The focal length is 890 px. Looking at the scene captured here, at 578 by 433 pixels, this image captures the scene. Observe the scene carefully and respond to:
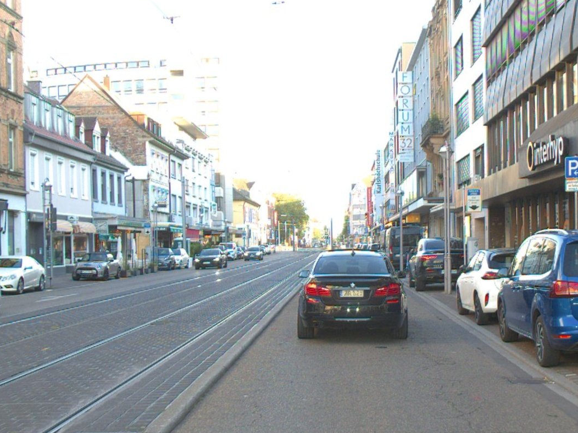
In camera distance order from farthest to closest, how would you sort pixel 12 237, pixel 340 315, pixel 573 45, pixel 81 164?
pixel 81 164, pixel 12 237, pixel 573 45, pixel 340 315

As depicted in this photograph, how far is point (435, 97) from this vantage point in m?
60.1

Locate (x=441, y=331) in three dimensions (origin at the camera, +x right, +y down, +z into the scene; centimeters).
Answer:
(278, 200, 1597)

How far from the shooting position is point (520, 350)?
1291cm

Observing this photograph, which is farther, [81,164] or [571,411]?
[81,164]

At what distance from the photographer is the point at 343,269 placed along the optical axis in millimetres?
14005

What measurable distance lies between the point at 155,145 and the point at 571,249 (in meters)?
71.2

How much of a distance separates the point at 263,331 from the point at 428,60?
5251 centimetres

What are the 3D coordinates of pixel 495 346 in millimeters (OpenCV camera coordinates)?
(3249, 1955, 13737)

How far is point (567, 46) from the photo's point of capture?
2530 centimetres

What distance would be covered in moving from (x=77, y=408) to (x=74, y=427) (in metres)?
0.96

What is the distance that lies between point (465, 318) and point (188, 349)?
7.73 meters

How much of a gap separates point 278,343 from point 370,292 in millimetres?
1707

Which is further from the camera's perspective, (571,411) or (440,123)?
(440,123)

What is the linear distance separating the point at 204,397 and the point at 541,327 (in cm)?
506

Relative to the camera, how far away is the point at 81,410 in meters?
8.45

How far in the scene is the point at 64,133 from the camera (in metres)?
56.8

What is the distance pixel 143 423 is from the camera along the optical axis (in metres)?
7.56

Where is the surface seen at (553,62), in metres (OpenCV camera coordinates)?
(8.08, -4.48, 26.74)

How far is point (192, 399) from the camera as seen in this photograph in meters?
8.64

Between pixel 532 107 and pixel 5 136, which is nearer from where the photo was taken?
pixel 532 107

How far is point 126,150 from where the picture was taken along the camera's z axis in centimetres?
7774

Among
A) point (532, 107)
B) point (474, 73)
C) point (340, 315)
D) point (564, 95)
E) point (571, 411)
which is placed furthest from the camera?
point (474, 73)
